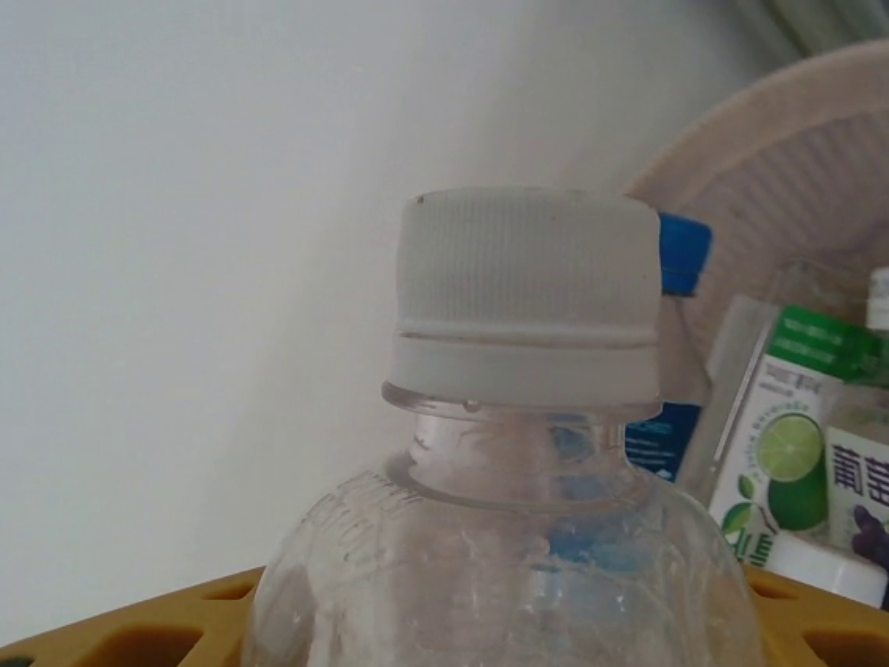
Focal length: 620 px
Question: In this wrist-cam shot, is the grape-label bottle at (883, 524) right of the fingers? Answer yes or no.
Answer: yes

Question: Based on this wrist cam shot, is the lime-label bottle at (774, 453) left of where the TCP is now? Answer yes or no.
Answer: no

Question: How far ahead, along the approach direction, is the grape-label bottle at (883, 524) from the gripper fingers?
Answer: The along-axis distance from the fingertips to the grape-label bottle at (883, 524) works out to 6.5 centimetres.

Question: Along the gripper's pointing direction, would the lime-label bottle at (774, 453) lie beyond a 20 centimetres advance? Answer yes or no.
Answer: no

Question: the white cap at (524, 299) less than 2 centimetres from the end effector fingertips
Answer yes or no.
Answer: no

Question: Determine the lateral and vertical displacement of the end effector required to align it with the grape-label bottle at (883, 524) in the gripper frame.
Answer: To center the grape-label bottle at (883, 524) on the tool axis, the gripper moves 10.6 centimetres right and 4.2 centimetres down.

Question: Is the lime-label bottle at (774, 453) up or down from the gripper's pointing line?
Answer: For pointing at the lime-label bottle at (774, 453), the required vertical shift in gripper coordinates is down.

